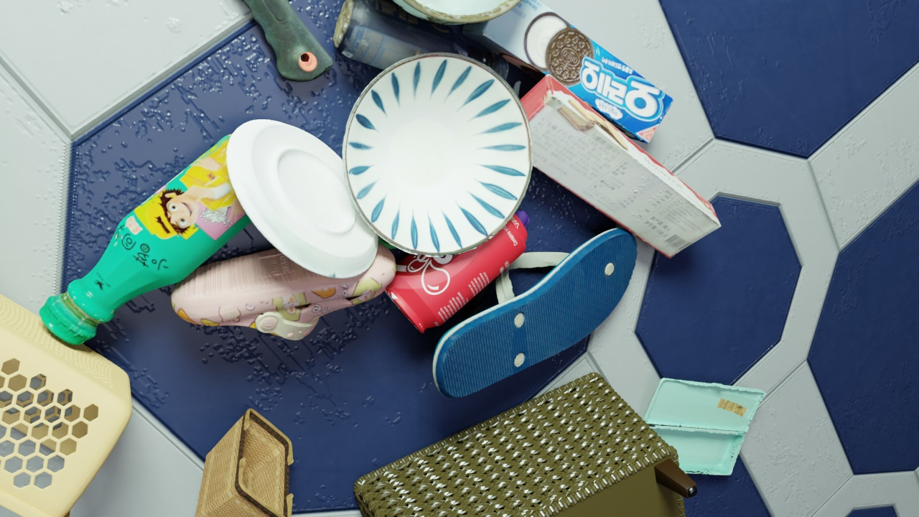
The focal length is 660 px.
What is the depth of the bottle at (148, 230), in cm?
54.8
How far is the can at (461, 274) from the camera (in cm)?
65.5
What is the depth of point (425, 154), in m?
0.571
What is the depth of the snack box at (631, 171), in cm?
69.1
